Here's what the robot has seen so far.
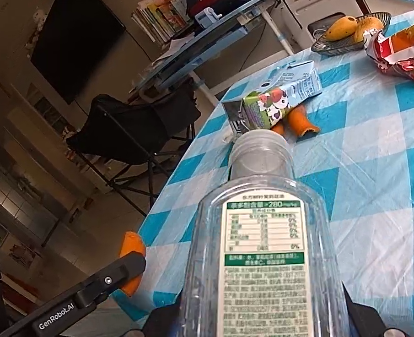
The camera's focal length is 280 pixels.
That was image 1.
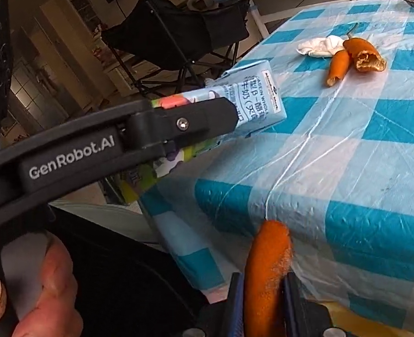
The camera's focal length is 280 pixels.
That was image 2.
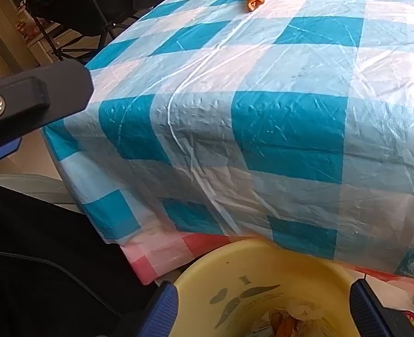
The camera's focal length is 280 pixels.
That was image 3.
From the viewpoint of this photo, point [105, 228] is 30.9 centimeters away.
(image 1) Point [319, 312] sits 6.6 centimeters from the camera.
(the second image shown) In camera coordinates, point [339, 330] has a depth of 6.6 centimeters.
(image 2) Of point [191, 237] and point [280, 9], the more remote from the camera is point [280, 9].
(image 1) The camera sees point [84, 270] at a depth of 219.2 centimeters.
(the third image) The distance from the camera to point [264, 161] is 15.1 centimeters.
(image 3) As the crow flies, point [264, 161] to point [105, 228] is 22.9 centimeters.
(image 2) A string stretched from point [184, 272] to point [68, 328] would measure 23.7 centimeters.
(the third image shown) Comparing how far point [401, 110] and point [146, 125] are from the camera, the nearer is point [401, 110].
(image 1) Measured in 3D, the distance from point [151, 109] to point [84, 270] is 172.1 centimeters.
